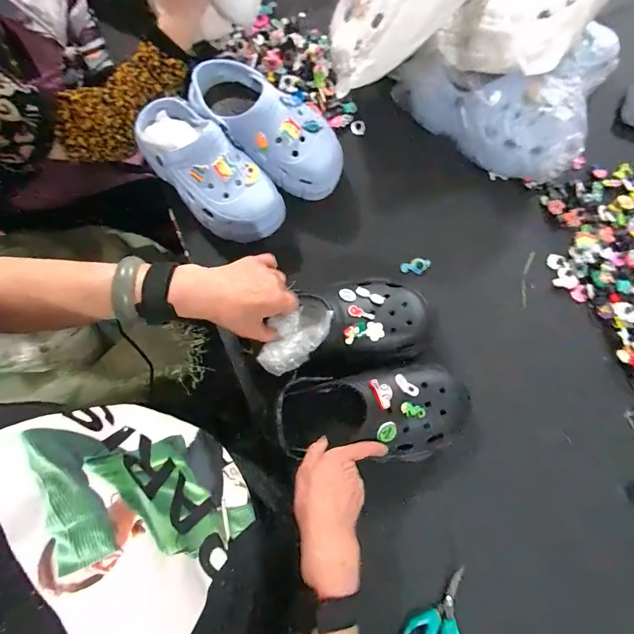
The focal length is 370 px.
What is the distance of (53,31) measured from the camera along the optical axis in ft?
3.51

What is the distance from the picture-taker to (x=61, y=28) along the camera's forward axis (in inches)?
42.01

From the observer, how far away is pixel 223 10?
0.60 m

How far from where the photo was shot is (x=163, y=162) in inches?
20.93

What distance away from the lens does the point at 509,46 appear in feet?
1.50

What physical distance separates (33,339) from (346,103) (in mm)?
715

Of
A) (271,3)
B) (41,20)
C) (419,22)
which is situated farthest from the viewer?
(41,20)

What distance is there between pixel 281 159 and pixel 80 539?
1.595ft

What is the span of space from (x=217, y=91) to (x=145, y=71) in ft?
0.38

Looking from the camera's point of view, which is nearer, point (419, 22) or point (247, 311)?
point (247, 311)

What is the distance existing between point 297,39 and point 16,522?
762 mm

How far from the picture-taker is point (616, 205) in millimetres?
593

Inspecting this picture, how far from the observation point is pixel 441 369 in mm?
474

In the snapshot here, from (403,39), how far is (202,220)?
0.37m

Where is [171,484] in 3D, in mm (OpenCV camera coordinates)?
(-115, 133, 292)

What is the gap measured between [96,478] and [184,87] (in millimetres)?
577

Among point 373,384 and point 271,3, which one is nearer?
point 373,384

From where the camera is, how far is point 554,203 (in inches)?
23.39

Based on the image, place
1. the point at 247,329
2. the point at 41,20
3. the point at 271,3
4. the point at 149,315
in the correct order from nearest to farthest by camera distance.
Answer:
the point at 149,315, the point at 247,329, the point at 271,3, the point at 41,20

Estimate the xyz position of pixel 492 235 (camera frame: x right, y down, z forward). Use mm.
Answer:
(282, -132, 592)

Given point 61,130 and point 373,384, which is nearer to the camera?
point 373,384

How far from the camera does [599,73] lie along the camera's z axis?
0.58 meters

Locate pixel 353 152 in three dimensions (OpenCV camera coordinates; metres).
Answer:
(0.062, -0.282, 0.630)
